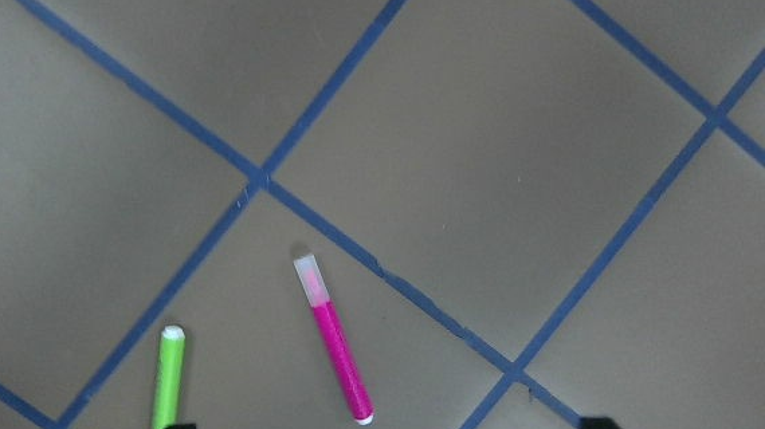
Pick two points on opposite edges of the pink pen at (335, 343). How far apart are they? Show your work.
True size ~ 13.6 cm
Edges: (302, 256), (367, 424)
Apparent size = sqrt((367 - 302)**2 + (424 - 256)**2) = 180 px
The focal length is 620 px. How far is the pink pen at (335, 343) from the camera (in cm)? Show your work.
Depth = focal length * true size / apparent size = 620 * 13.6 / 180 = 46.8 cm
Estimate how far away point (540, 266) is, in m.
0.46
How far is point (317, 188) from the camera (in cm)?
44.4
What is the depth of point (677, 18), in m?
0.44
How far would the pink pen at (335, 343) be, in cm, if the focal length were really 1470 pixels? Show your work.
Depth = focal length * true size / apparent size = 1470 * 13.6 / 180 = 111.1 cm
